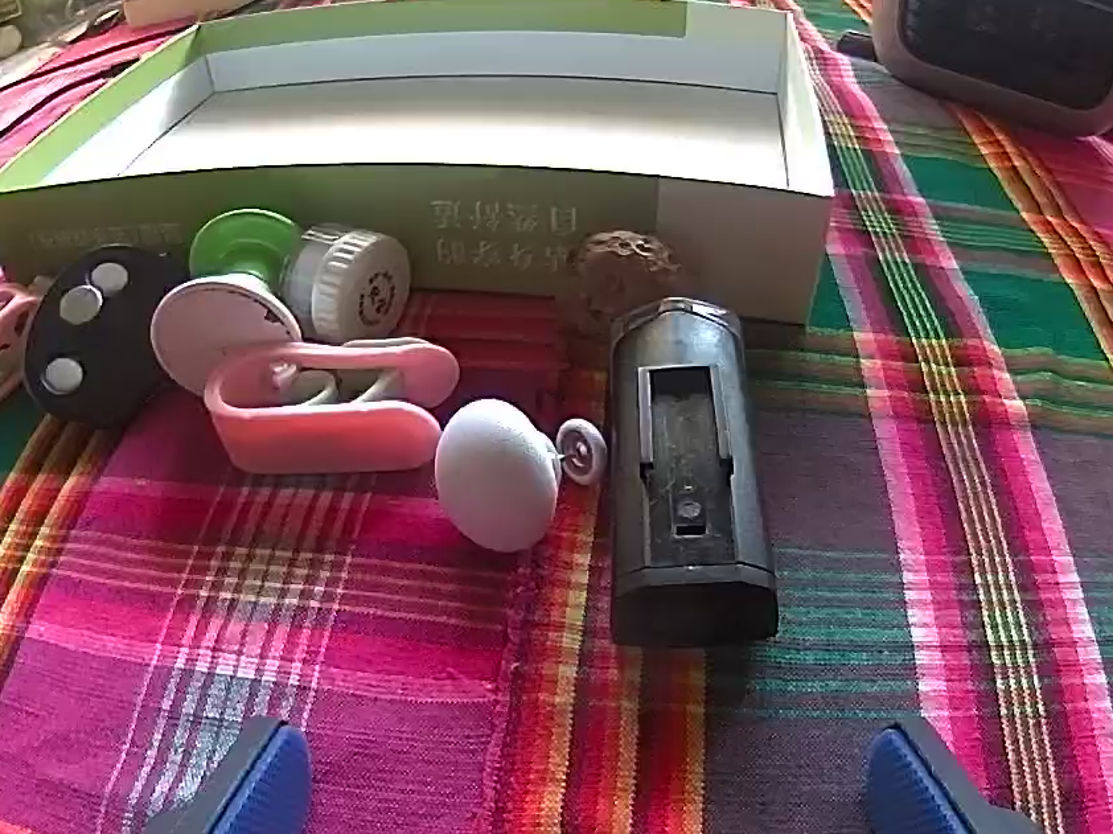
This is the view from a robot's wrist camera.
Question: In terms of width, is the white ball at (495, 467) smaller than 60 mm?
Answer: yes

Question: With the green box at (488, 132) as the destination, does the pink clamp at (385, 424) travel closer to the camera or farther from the camera?
Answer: farther

Question: When the white ball is moved over to the green box at (488, 132), does it end up farther from the camera or closer to it?
Answer: farther

